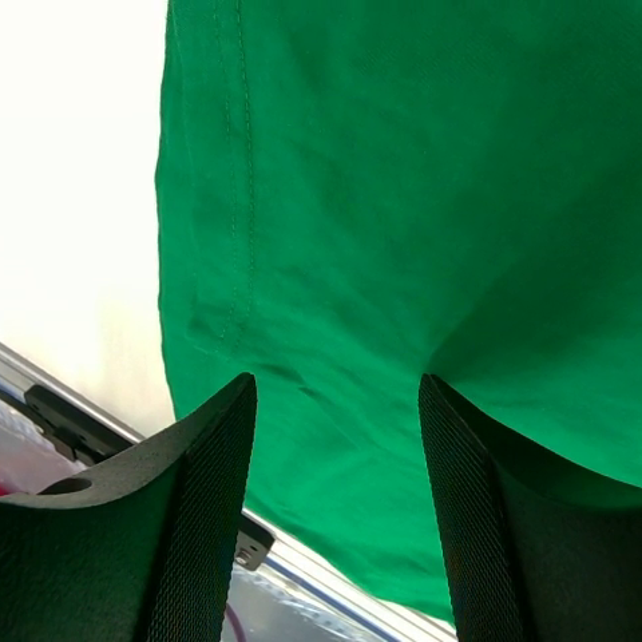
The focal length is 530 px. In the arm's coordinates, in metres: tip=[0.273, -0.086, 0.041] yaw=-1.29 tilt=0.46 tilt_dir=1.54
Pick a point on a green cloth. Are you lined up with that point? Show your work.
Green cloth: pixel (511, 199)
Going straight down, the gripper lands at: (369, 334)
Offset right in the picture ≈ 0.033 m
Offset up in the picture ≈ 0.057 m
Picture right, in the arm's axes = (cos(yaw), sin(yaw)) = (cos(-1.29), sin(-1.29)) = (0.277, -0.961)
Picture up, in the arm's axes = (-sin(yaw), cos(yaw)) = (0.961, 0.277)
Move = offset right · picture right + offset up · picture up = 0.033 · (0.277, -0.961) + 0.057 · (0.961, 0.277) = (0.064, -0.016) m
Target = tip + move = (0.273, -0.086) + (0.064, -0.016) = (0.337, -0.102) m
Length of the move = √(0.064² + (-0.016)²) = 0.066 m
Lined up (within 0.02 m)? 0.066 ≥ 0.02, so no
